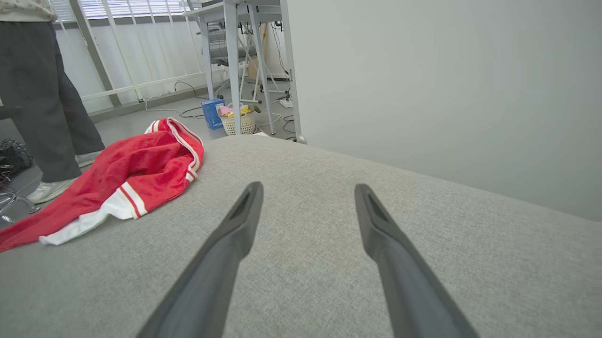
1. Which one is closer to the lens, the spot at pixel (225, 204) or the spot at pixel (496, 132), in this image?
the spot at pixel (225, 204)
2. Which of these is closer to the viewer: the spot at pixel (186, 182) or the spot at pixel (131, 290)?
the spot at pixel (131, 290)
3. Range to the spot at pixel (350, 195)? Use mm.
272 millimeters
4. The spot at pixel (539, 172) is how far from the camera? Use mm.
380 millimeters
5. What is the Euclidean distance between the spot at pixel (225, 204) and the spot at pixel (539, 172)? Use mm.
511 millimeters
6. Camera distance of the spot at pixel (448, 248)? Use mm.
193 millimeters
